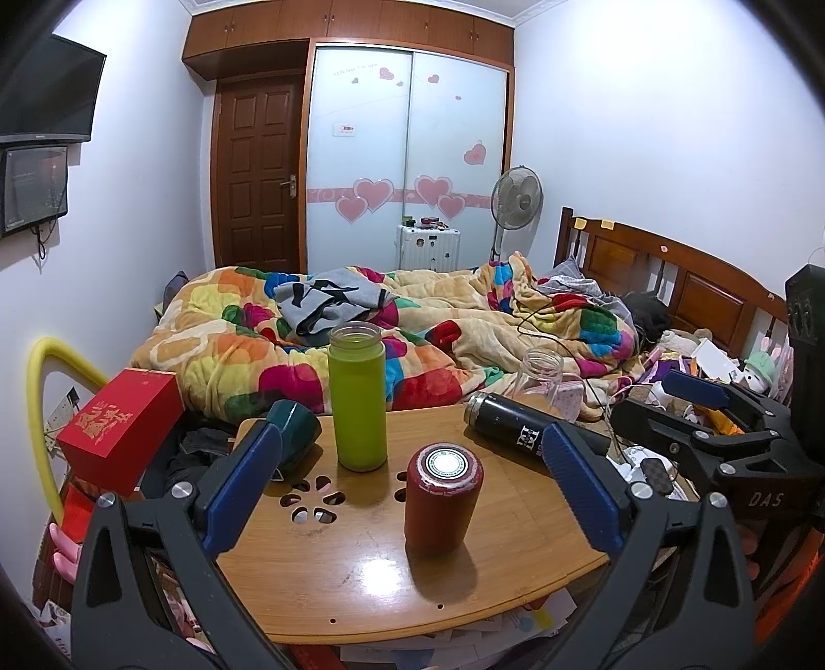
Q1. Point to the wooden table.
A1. <356, 578>

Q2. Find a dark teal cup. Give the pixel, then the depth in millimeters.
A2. <295, 428>, 355 mm

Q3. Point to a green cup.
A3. <357, 396>

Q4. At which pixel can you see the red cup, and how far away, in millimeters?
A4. <442, 499>, 211 mm

